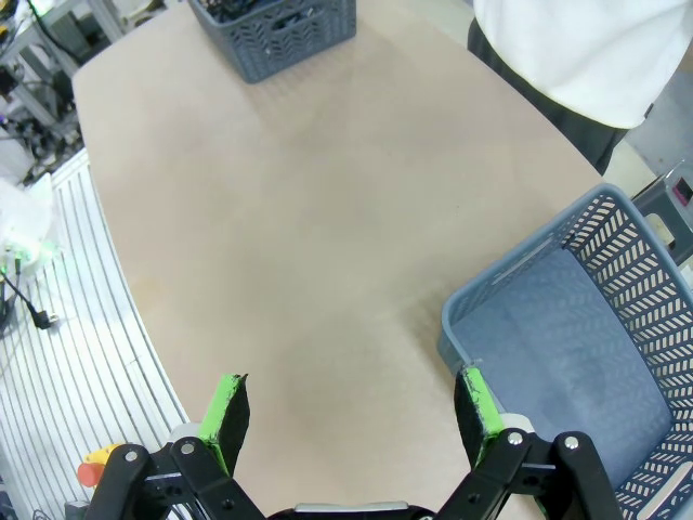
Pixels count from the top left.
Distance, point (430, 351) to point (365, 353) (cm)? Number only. 6.7
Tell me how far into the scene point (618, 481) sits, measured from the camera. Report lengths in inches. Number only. 12.5
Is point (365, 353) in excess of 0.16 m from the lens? Yes.
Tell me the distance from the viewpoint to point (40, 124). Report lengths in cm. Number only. 151.9
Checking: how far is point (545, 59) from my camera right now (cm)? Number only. 42.4
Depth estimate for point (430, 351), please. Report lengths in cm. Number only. 39.3
